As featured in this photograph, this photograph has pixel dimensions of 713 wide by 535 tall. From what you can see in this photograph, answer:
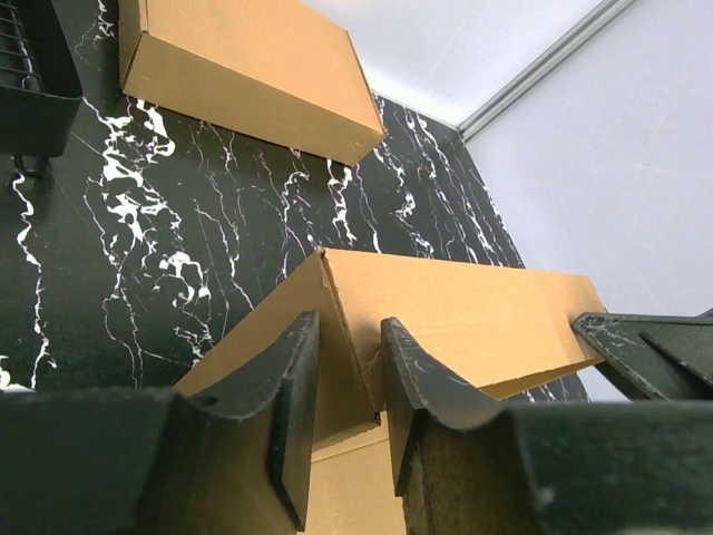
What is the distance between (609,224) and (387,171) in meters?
0.385

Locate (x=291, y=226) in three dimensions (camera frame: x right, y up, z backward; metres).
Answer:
(-0.063, 0.043, -0.413)

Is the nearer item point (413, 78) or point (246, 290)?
point (246, 290)

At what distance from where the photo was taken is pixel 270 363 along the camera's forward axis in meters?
0.097

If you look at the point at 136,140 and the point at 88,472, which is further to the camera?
the point at 136,140

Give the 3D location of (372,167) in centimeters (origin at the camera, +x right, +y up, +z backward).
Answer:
(1.9, 13.4, -56.1)

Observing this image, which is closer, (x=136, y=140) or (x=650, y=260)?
(x=136, y=140)

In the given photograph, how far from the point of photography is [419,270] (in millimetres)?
189

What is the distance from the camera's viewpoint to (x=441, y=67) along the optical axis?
0.712 meters

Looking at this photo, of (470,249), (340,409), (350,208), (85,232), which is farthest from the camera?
(470,249)

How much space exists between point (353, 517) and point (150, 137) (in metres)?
0.337

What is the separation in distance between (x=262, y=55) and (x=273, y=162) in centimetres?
9.9

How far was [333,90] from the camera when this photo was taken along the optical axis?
1.520 feet

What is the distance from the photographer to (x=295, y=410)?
0.090 meters

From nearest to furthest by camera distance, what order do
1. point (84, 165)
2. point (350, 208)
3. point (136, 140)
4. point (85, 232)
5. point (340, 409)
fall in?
point (340, 409), point (85, 232), point (84, 165), point (136, 140), point (350, 208)

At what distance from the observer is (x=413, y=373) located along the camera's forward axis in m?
0.095

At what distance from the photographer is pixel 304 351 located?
10.8 centimetres

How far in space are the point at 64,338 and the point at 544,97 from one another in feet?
2.635

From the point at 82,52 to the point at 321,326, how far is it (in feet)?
1.167

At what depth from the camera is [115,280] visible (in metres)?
0.284

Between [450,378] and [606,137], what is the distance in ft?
2.472

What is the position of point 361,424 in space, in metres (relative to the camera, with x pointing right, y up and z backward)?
(0.001, -0.048, -0.137)

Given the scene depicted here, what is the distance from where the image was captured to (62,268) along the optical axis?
26.7 centimetres
